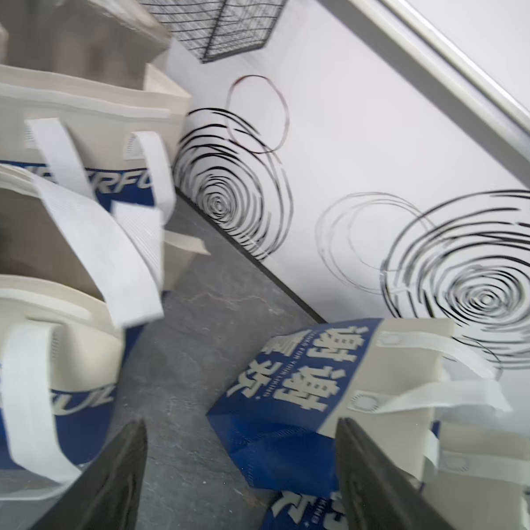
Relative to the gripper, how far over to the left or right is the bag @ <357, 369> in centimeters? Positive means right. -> 12.7
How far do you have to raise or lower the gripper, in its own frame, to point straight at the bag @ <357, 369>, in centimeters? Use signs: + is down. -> 15.6
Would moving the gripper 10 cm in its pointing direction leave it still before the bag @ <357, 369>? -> yes
